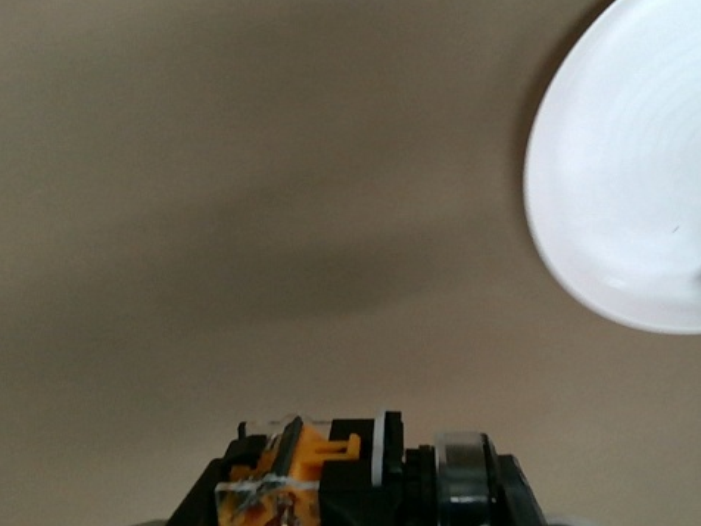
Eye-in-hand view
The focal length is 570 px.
Check whether the distance from the camera to point (x=464, y=385) is below 70 cm.

Yep.

Which sits in front relative to the camera, point (x=673, y=484) or point (x=36, y=118)?

point (x=36, y=118)

Which is the closer of the two, point (x=578, y=523) or point (x=181, y=227)?

point (x=181, y=227)

Which one's further back, point (x=550, y=488) or point (x=354, y=429)?

point (x=550, y=488)

